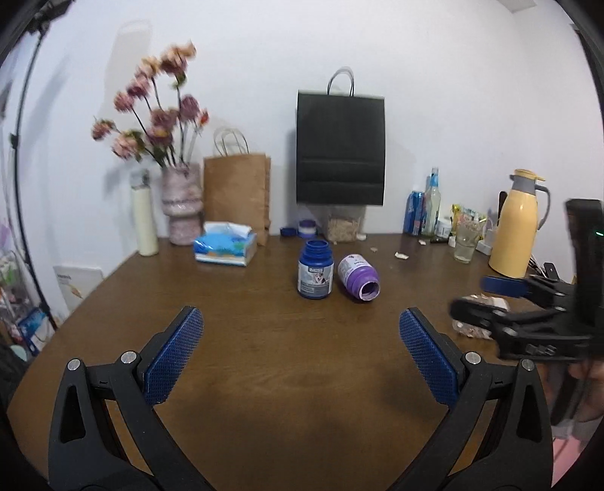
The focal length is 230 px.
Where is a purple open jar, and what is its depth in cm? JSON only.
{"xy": [359, 278], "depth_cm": 38.2}
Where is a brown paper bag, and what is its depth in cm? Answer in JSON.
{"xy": [237, 193], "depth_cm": 63.6}
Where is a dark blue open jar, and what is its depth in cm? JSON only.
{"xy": [315, 270], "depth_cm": 38.6}
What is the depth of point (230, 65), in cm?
55.9
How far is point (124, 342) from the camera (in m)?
0.247
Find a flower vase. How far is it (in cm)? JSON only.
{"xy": [182, 204], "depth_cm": 58.3}
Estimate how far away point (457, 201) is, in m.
0.819
